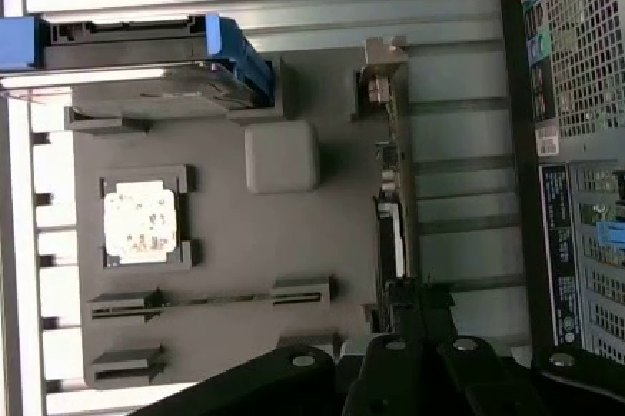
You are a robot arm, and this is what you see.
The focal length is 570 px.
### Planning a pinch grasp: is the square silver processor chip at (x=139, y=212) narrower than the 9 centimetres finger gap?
Yes.

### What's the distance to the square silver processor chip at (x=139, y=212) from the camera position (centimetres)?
34.2 centimetres.

